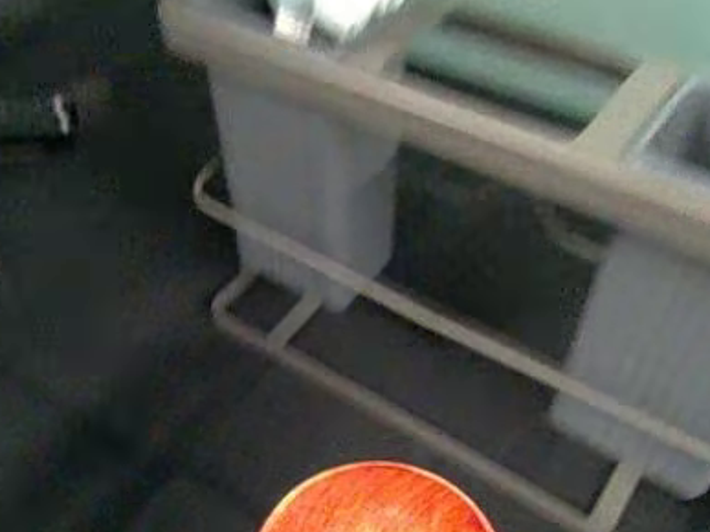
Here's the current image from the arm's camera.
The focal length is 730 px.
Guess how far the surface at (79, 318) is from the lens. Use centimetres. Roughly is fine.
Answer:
roughly 36 centimetres
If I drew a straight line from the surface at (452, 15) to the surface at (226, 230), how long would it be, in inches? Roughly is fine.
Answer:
roughly 8 inches
